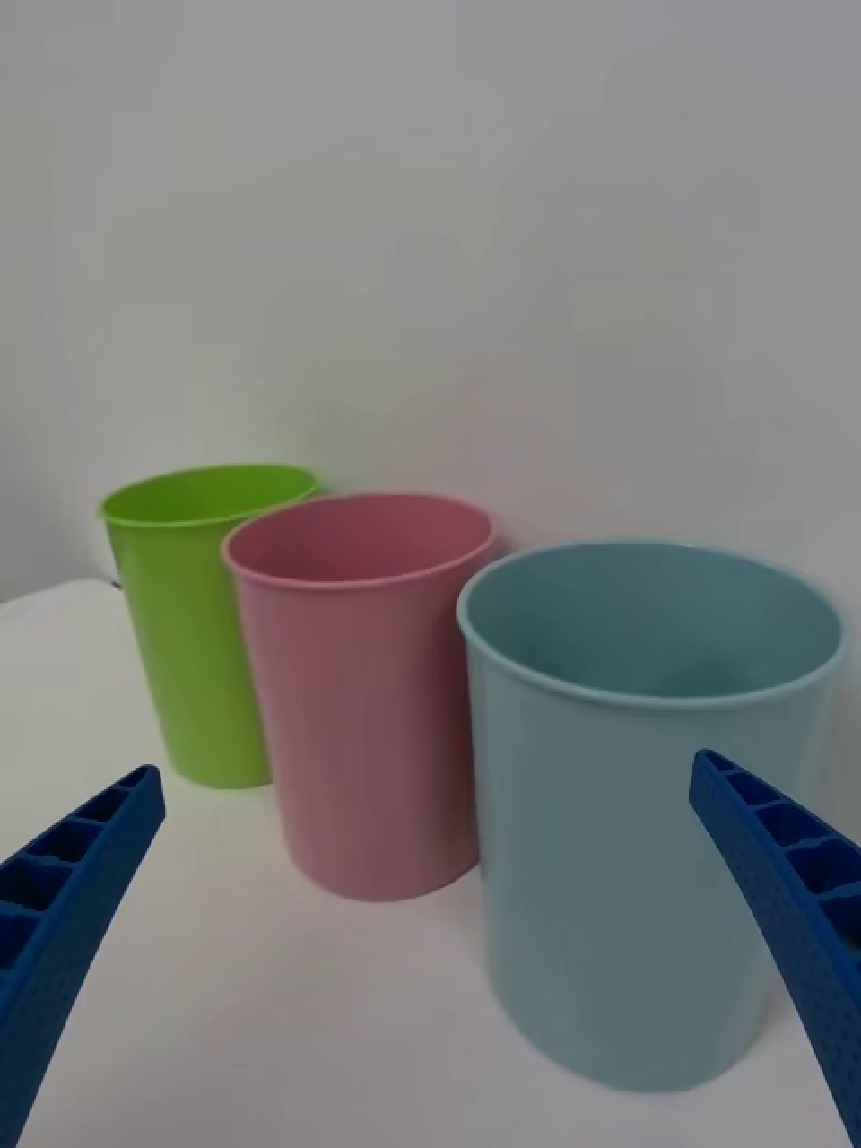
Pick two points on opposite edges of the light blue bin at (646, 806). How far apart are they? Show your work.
True size ≈ 26.7 cm
Opposite edges: (555, 1061), (671, 544)
Size in the image = √((671 - 555)² + (1061 - 544)²) = 530 px
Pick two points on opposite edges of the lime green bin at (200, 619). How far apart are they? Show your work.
True size ≈ 23.6 cm
Opposite edges: (166, 746), (218, 468)
Size in the image = √((218 - 166)² + (746 - 468)²) = 283 px
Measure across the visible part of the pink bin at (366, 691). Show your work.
True size ≈ 26.8 cm
Opposite edges: (351, 496), (437, 888)
Size in the image = √((437 - 351)² + (888 - 496)²) = 401 px
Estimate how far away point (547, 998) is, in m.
0.33
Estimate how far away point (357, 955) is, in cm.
40.8
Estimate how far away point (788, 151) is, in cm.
30.4
